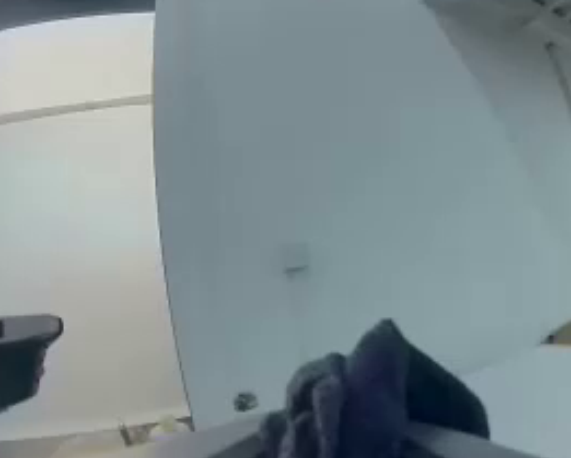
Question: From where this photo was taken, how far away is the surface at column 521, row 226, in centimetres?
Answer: 128.5

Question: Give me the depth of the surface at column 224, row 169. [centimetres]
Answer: 99.5

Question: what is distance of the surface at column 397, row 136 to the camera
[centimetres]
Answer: 118.3

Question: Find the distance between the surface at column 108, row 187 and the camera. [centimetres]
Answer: 122.3

